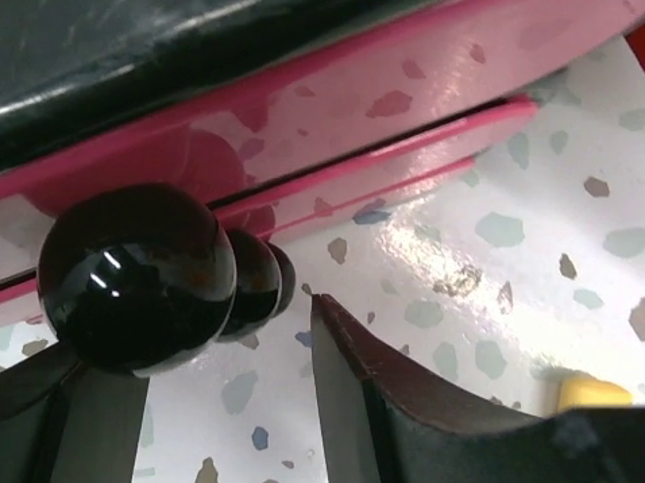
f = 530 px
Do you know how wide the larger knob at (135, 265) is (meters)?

0.029 meters

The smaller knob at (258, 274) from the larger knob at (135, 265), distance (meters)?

0.065 meters

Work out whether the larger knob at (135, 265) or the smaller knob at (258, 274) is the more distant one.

The smaller knob

